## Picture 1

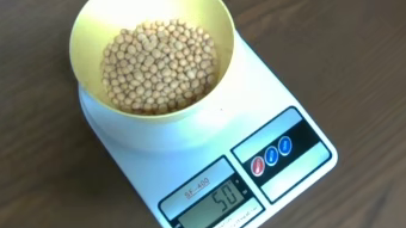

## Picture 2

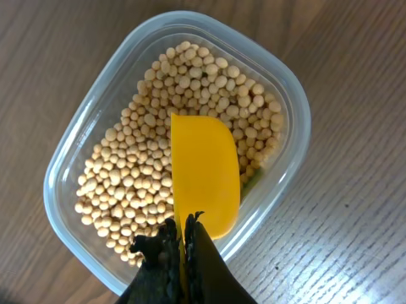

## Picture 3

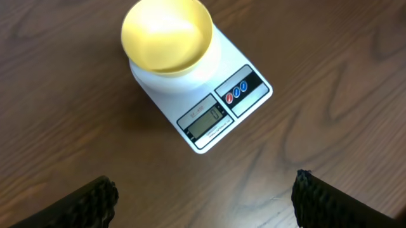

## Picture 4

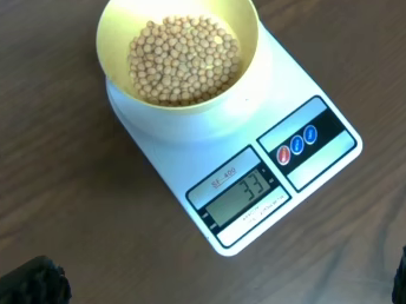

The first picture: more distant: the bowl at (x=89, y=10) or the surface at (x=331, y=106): The surface at (x=331, y=106)
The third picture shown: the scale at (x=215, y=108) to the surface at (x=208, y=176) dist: 102 millimeters
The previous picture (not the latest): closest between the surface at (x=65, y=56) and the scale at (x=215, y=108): The scale at (x=215, y=108)
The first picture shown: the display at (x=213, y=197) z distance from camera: 304 millimeters
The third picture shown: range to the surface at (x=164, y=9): 284 millimeters
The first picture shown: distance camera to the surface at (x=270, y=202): 305 millimeters
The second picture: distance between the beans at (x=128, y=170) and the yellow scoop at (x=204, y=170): 76 millimeters
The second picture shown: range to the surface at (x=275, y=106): 153 millimeters
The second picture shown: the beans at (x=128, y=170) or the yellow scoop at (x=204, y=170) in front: The yellow scoop
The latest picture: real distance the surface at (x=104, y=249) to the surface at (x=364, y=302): 212 millimeters
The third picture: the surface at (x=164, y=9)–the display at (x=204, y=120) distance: 166 millimeters
